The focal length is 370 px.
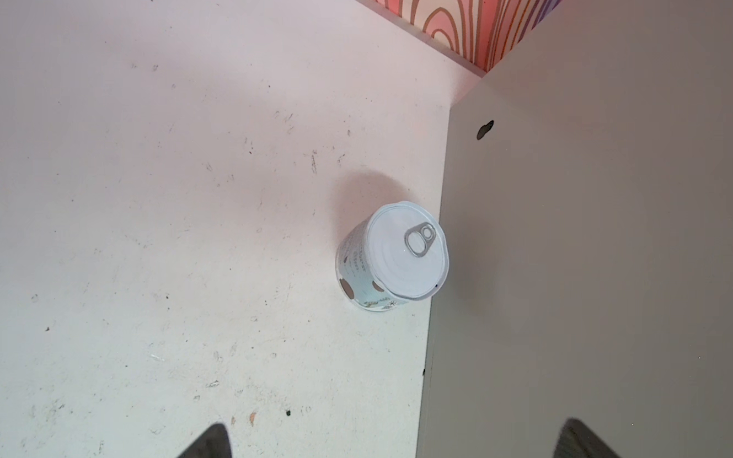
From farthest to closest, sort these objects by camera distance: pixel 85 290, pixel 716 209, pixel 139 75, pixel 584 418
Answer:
pixel 139 75, pixel 85 290, pixel 584 418, pixel 716 209

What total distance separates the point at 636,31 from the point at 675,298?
16.6 centimetres

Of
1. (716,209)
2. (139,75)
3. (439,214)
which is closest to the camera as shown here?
(716,209)

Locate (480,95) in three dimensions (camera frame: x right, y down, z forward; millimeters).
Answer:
(122, -132, 387)

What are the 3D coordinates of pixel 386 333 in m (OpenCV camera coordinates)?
(0.019, 0.086, 0.323)

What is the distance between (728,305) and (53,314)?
1.158ft

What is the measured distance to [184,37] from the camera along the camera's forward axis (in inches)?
12.82

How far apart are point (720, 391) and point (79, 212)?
0.359 metres

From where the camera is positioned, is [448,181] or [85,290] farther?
[448,181]

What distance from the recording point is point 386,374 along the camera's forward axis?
312mm

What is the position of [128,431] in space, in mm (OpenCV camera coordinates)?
(-144, 115, 234)

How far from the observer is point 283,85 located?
35.3 centimetres

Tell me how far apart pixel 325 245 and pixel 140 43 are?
0.208m

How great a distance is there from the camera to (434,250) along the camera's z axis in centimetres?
29.5

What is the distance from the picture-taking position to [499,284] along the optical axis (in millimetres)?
273

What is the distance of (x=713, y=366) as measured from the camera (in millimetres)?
143

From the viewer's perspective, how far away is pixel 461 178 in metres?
0.371

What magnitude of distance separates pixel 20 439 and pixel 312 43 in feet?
1.169

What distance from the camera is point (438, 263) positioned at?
29.3 centimetres

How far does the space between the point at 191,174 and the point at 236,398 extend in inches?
6.23

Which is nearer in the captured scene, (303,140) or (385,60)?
(303,140)

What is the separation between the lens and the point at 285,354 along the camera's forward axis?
0.284 meters

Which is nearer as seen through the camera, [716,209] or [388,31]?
[716,209]
